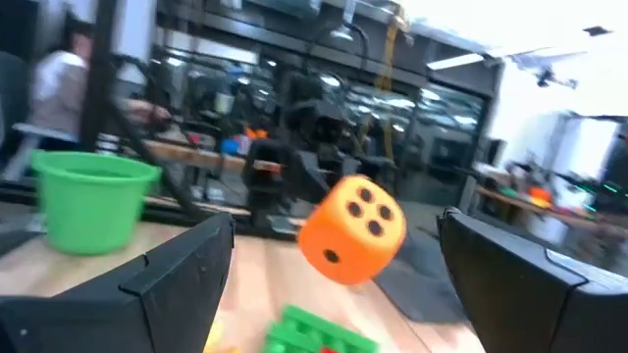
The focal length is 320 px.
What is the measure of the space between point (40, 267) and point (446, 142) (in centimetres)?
578.7

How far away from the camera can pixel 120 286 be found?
0.197ft

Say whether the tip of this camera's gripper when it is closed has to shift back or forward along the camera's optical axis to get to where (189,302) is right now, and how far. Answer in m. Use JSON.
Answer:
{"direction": "back", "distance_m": 0.034}

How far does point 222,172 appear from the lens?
5.554ft

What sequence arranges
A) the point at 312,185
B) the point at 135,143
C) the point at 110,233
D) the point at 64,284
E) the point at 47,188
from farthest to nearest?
the point at 135,143
the point at 110,233
the point at 47,188
the point at 64,284
the point at 312,185

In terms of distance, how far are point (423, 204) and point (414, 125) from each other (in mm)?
1442

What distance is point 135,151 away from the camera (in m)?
0.63

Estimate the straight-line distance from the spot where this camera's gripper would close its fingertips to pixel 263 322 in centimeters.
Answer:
37.4

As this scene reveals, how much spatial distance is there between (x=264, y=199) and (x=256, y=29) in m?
4.18

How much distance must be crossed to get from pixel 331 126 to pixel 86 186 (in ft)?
1.13

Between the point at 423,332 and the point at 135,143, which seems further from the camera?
the point at 135,143

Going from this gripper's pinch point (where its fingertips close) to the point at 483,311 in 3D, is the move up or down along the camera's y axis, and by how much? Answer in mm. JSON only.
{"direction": "down", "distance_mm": 18}

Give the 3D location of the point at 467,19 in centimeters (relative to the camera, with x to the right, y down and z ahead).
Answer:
(196.6, -195.3, 399.7)

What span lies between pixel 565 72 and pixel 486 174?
2.56 meters

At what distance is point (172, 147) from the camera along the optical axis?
5.504ft

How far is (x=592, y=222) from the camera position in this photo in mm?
2820

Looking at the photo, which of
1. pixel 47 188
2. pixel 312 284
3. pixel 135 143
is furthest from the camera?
pixel 135 143

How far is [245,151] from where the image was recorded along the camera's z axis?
1902 mm

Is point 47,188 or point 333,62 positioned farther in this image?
point 333,62

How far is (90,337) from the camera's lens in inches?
1.82

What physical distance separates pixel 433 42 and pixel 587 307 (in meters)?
5.65

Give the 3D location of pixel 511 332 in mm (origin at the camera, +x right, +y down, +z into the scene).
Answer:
(47, 37, 74)

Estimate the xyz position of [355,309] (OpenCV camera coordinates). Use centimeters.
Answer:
(7.1, 21.9, 51.3)

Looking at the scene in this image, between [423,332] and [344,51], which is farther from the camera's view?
[344,51]

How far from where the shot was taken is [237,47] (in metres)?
4.36

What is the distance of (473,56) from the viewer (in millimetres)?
4932

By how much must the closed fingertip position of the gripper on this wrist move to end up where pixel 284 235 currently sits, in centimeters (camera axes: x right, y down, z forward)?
(-7.4, 12.3, 62.2)
